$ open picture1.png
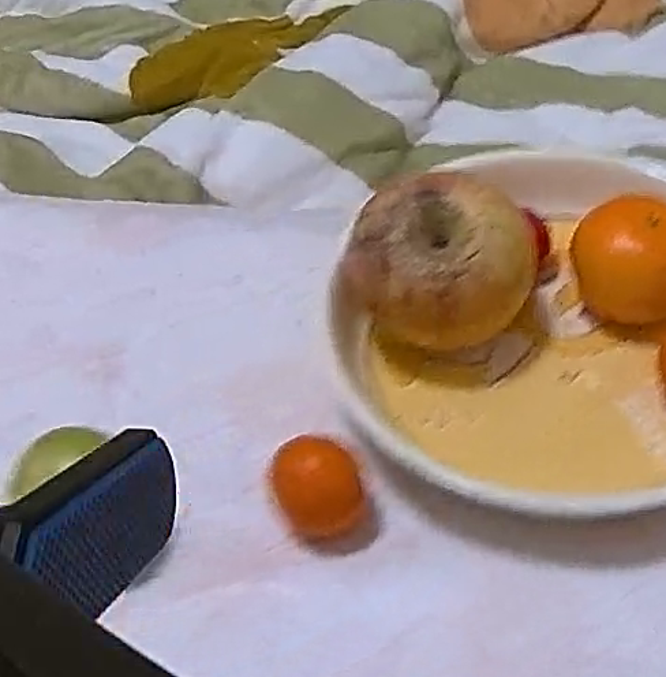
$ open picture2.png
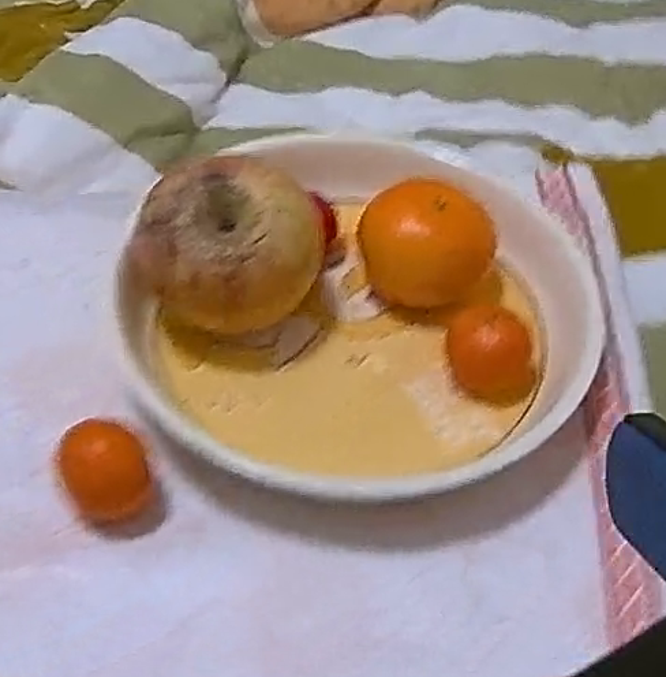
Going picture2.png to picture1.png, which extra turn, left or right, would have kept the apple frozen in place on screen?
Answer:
right
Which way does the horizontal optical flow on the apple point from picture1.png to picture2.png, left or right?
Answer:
left
